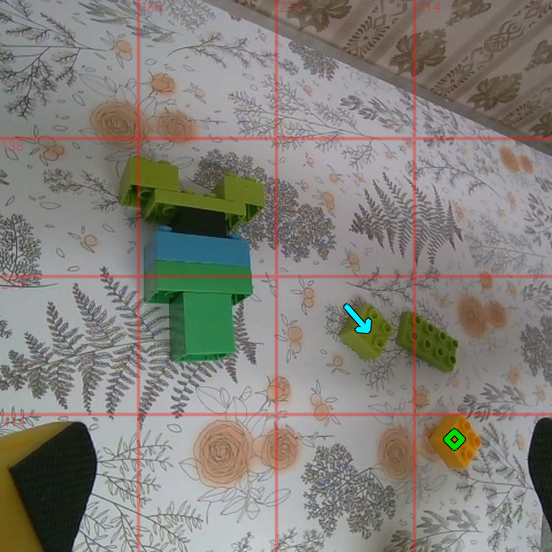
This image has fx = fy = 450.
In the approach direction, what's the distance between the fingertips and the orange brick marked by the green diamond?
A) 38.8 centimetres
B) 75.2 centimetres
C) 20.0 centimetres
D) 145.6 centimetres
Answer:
C)
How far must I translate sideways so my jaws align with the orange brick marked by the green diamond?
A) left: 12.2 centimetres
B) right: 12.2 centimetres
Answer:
B)
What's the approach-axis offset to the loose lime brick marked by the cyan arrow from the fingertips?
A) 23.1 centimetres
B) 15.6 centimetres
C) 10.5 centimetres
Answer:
A)
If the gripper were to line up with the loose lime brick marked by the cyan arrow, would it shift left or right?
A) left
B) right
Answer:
B)
